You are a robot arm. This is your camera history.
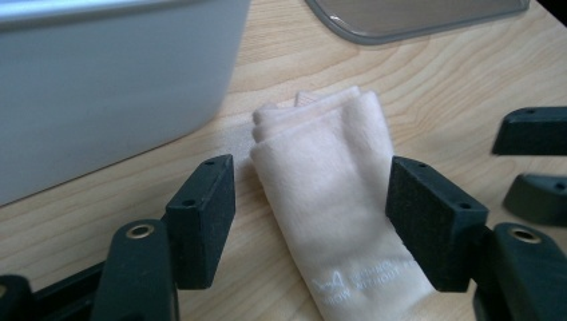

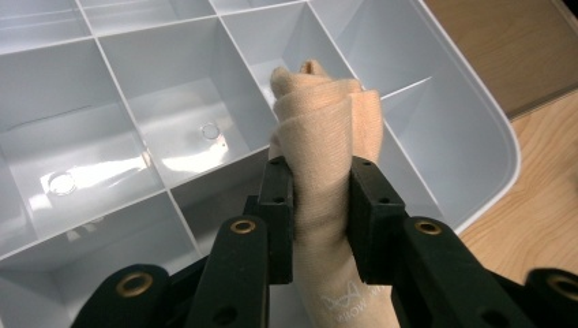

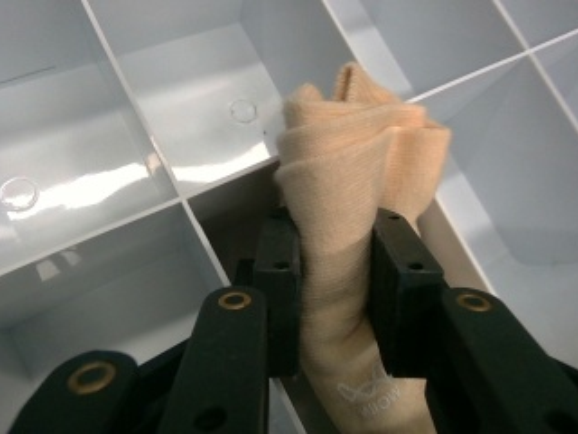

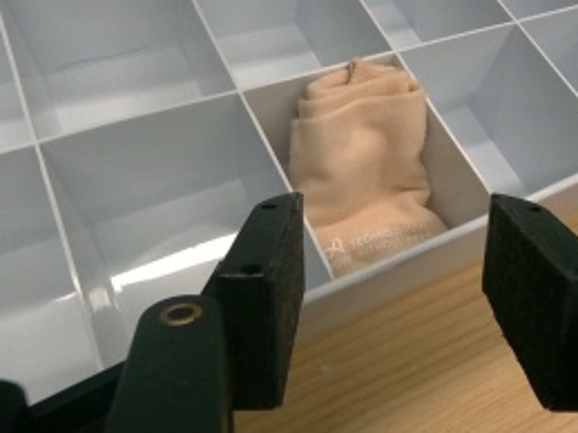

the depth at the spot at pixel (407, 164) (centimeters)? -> 17.5
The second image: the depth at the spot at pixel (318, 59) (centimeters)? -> 19.9
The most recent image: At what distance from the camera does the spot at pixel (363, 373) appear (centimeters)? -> 18.0
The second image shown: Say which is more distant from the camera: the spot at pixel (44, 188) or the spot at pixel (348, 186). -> spot at pixel (44, 188)
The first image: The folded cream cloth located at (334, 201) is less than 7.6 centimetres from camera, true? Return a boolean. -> False
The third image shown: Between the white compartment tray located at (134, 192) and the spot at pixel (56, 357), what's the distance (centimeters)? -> 5.9
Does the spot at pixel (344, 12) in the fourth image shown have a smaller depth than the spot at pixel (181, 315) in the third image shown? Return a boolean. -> False
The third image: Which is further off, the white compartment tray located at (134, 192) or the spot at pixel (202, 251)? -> white compartment tray located at (134, 192)
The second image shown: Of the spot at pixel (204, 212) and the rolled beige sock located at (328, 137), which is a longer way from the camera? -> spot at pixel (204, 212)
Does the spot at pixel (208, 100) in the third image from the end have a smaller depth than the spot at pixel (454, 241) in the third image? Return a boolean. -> False
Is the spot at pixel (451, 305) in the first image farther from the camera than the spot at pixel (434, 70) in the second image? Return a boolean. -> False
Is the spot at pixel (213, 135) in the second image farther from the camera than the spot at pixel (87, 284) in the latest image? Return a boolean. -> True
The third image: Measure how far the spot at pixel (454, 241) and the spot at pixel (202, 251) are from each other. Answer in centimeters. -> 6.7
